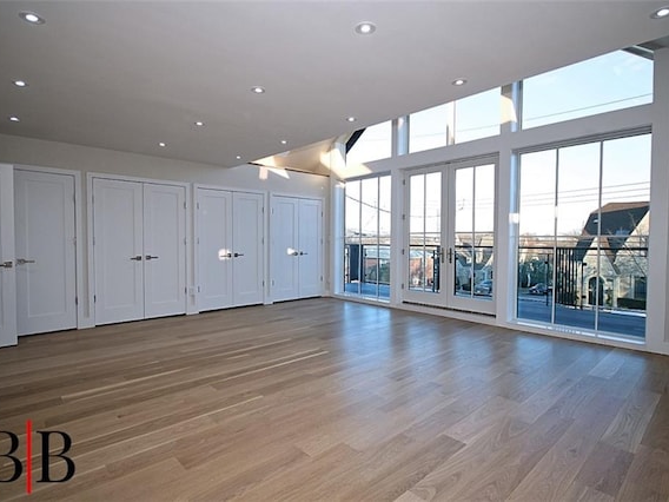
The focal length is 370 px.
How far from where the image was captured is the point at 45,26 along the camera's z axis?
228 cm

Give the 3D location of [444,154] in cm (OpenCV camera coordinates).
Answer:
(173, -150, 581)

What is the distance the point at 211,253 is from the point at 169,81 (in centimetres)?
363

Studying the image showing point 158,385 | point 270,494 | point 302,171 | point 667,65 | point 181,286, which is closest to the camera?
point 270,494

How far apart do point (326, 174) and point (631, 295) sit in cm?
556

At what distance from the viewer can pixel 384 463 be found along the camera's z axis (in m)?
1.99

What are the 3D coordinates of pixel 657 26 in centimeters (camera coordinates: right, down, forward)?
(194, -135, 221)

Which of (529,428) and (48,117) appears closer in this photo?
(529,428)

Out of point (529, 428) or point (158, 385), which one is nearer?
point (529, 428)

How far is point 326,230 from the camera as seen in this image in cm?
793

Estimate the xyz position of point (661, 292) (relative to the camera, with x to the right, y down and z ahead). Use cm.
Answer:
(344, 44, 387)

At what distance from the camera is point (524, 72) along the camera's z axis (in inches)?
111

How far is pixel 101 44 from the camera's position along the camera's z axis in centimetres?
247

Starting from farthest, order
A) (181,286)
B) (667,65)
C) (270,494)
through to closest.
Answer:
(181,286) → (667,65) → (270,494)

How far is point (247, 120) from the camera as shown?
4.04 m

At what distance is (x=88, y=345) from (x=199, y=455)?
301 cm

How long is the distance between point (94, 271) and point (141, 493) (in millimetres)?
4304

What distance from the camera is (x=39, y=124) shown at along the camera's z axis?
418 cm

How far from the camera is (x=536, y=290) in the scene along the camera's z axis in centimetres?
508

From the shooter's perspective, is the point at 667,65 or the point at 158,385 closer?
the point at 158,385

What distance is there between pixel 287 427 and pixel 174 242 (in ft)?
14.3

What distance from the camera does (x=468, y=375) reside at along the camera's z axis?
3264 millimetres

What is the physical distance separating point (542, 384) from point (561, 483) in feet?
4.51
